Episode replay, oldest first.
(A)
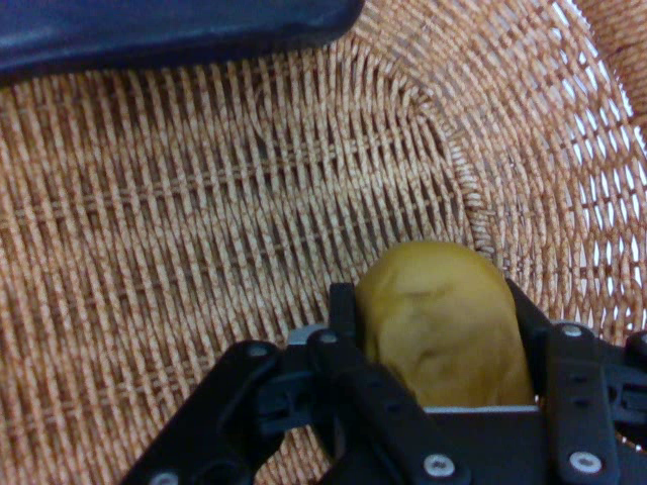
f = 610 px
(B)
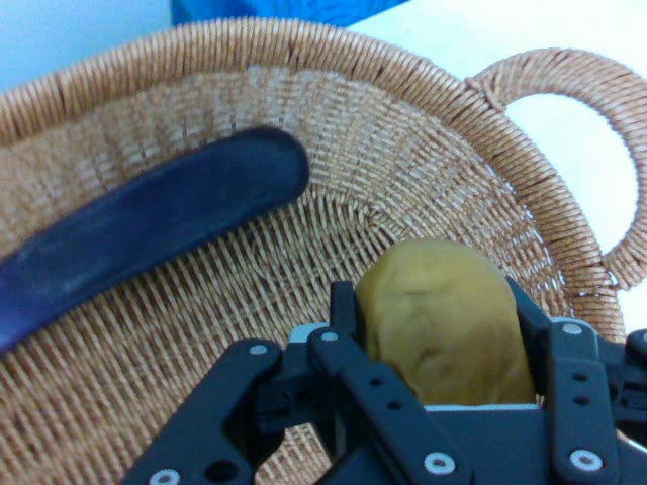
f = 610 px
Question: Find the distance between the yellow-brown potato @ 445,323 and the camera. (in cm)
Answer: 15.2 cm

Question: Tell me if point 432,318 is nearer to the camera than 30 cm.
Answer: Yes

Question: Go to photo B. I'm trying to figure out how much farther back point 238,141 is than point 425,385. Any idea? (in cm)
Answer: 12.2 cm

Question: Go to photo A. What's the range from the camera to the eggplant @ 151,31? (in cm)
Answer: 17.0 cm

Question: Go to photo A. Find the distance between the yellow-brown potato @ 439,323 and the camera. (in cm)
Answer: 15.5 cm

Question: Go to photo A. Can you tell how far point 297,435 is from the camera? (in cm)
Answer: 19.6 cm

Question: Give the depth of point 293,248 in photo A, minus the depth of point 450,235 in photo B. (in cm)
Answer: -9.9 cm

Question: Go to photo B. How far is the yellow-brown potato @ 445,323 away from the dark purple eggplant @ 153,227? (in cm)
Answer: 14.6 cm

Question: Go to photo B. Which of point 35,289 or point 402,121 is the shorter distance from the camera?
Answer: Point 35,289

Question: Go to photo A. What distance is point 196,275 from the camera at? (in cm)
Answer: 19.5 cm

